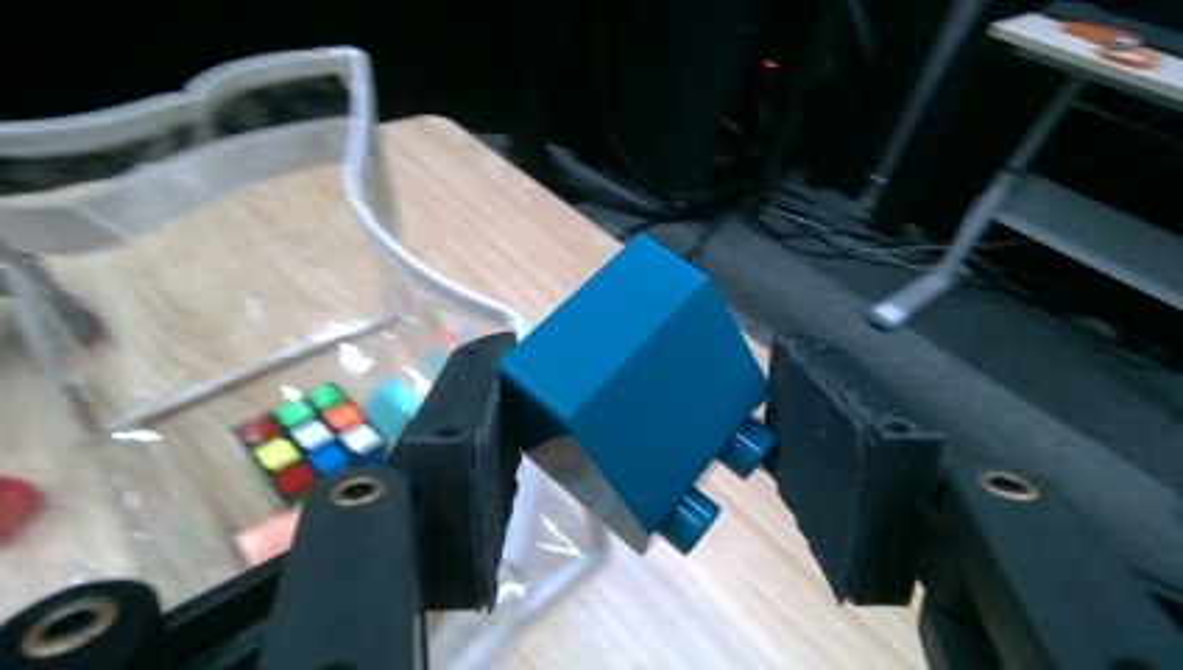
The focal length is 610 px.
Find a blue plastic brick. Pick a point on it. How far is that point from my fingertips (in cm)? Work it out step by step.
Where the fingertips would meet: pixel (638, 370), depth ≈ 11.2 cm
Blue plastic brick: pixel (634, 372), depth ≈ 8.3 cm
Forward = object depth − fingertip depth = 8.3 − 11.2 = -2.9 cm
Right of the fingertips ≈ -0.3 cm
Down from the fingertips ≈ -0.1 cm
Straight-line distance = √(forward² + right² + down²) = √((-2.9)² + (-0.3)² + (-0.1)²) = 2.9 cm
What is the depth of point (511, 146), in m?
1.830
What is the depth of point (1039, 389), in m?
1.554
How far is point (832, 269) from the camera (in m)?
1.808
